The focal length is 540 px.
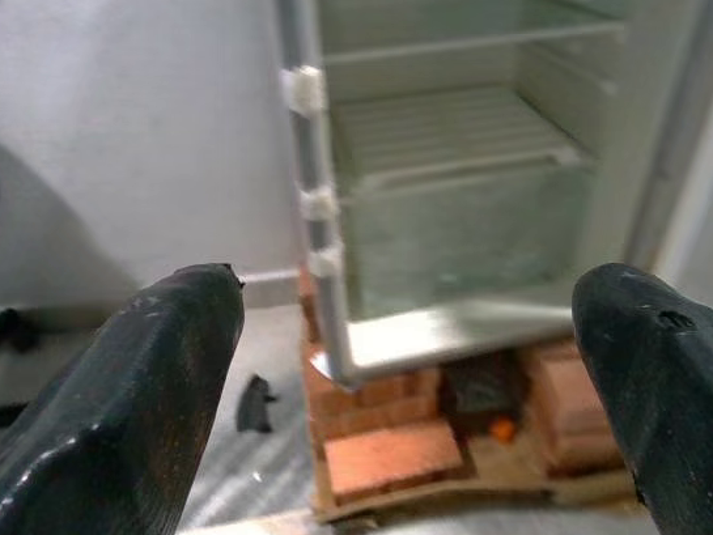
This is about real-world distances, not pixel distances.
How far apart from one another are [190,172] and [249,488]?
1.800 ft

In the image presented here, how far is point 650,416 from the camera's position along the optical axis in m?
0.07

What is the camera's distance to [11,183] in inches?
36.28

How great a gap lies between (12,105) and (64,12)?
177 millimetres

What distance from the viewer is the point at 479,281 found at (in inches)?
31.49

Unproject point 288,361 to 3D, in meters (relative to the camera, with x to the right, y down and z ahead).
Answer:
(-0.131, 0.183, 1.036)

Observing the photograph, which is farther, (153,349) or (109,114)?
(109,114)

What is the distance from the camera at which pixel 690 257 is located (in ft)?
1.70

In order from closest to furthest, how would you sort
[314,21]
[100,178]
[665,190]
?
[314,21]
[665,190]
[100,178]

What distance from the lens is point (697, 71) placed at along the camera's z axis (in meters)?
0.50

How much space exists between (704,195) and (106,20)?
834mm

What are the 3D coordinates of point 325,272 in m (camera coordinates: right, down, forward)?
(-0.035, 0.006, 0.594)

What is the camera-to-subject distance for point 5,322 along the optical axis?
3.428ft

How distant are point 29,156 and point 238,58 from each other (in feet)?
1.28

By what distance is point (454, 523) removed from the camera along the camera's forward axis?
2.529 ft

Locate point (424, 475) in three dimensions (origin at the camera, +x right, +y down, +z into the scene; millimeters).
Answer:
(100, 304, 772)

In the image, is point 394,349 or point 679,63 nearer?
point 679,63

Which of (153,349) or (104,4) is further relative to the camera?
(104,4)

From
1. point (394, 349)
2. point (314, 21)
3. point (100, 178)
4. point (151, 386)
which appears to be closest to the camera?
point (151, 386)

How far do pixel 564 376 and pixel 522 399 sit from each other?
0.13m

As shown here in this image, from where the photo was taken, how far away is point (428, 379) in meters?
0.79

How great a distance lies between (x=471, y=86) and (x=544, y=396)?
494mm

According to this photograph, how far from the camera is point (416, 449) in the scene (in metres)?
0.80
